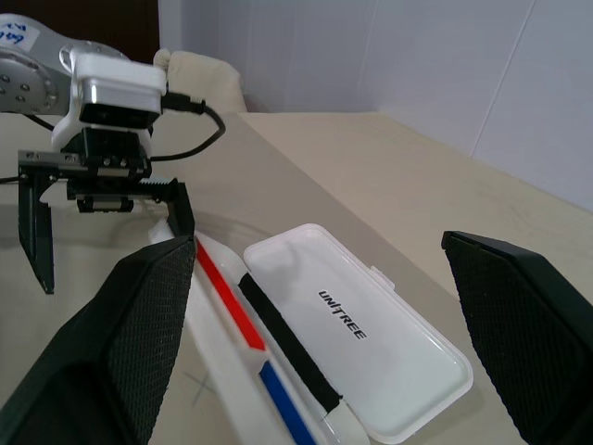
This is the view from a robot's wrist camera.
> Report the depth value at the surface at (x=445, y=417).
239 millimeters, roughly.
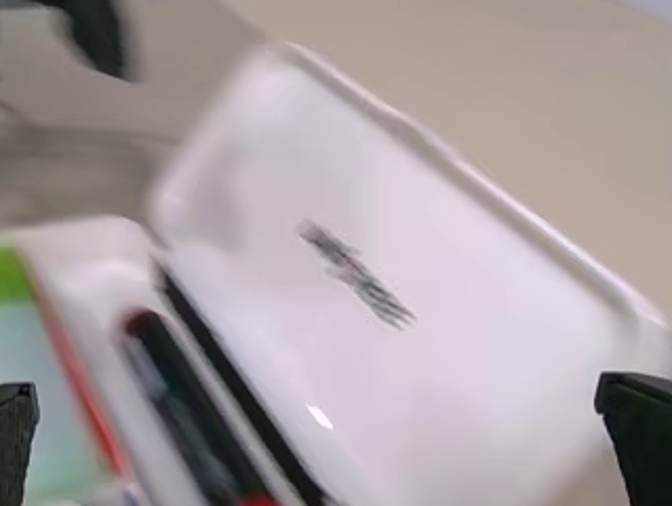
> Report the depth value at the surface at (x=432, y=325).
246 millimeters, roughly.
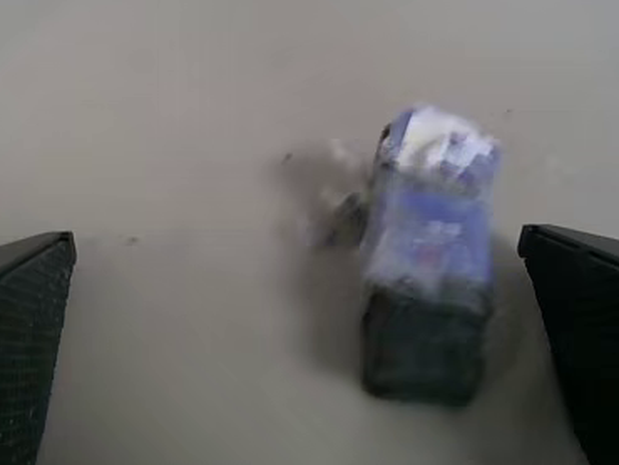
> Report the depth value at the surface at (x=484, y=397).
105 millimeters, roughly.
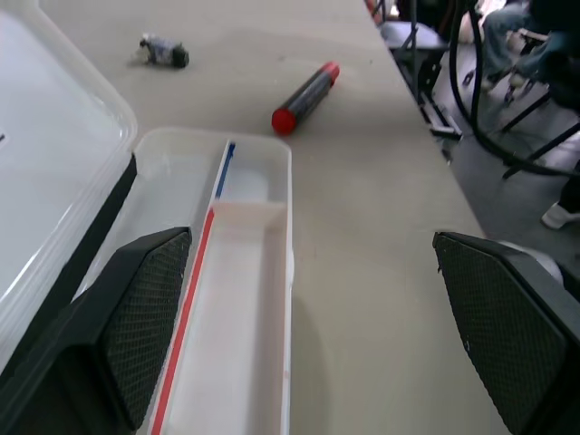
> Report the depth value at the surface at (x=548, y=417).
61 millimeters, roughly.
